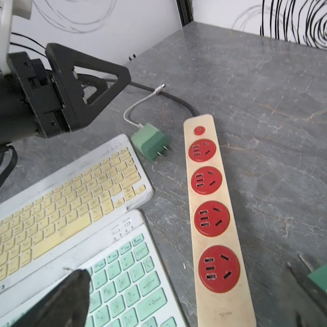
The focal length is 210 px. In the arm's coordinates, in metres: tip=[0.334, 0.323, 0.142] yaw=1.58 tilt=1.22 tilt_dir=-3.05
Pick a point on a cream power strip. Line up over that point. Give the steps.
Cream power strip: pixel (211, 219)
Where the gripper would land: (211, 317)
Offset right in the picture: about 0.006 m
Offset up in the picture: about 0.076 m
Picture right, in the arm's axes = (cos(yaw), sin(yaw)) = (cos(1.58), sin(1.58)) = (-0.009, 1.000)
Picture up, in the arm's axes = (-sin(yaw), cos(yaw)) = (-1.000, -0.009)
Move = offset right * picture right + offset up * picture up = 0.006 * (-0.009, 1.000) + 0.076 * (-1.000, -0.009) = (-0.076, 0.005) m
Goal = tip + move = (0.334, 0.323) + (-0.076, 0.005) = (0.258, 0.328) m
Length of the move = sqrt((-0.076)^2 + 0.005^2) = 0.076 m
Already lined up (within 0.02 m)? 0.076 >= 0.02, so no
